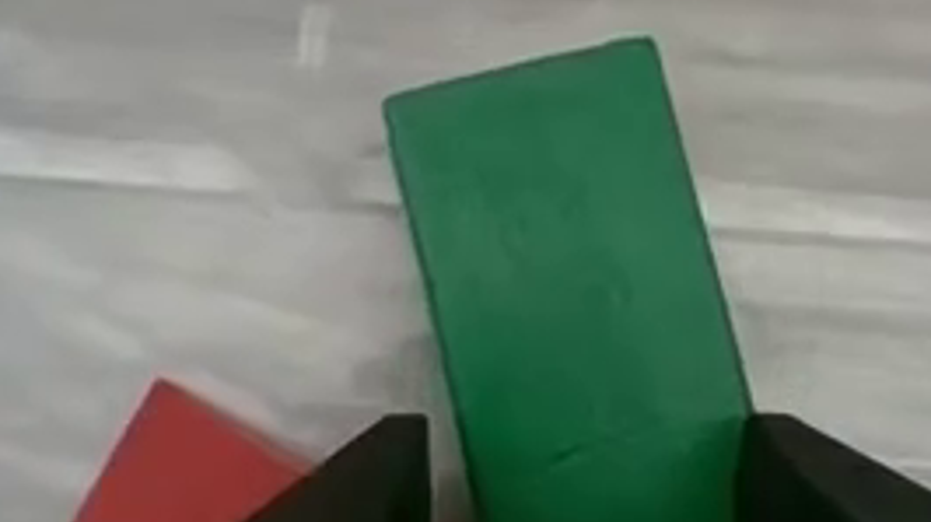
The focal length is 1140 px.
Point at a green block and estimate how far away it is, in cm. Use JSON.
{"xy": [596, 383], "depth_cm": 10.7}
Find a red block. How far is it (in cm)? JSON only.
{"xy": [194, 478], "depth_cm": 11.9}
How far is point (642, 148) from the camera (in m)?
0.109
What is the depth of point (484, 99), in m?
0.110
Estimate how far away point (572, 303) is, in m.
0.107
